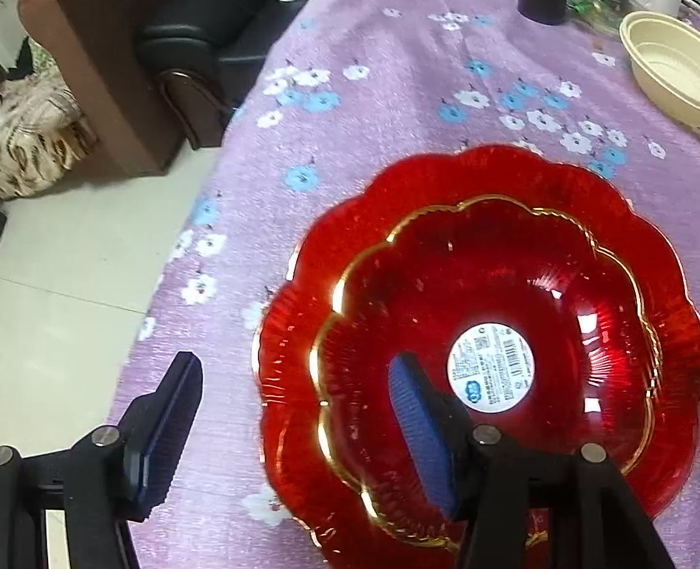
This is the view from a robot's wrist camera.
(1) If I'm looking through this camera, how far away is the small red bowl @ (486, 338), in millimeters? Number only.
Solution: 175
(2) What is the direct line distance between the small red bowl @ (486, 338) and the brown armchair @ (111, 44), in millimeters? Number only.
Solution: 1269
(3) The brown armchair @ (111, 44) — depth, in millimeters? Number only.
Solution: 833
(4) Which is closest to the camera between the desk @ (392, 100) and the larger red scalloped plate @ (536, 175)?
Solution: larger red scalloped plate
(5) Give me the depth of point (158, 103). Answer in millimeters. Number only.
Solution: 1136
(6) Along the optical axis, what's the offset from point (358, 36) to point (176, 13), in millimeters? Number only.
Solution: 625
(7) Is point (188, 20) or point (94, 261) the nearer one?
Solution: point (188, 20)
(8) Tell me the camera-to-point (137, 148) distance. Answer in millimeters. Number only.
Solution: 1161
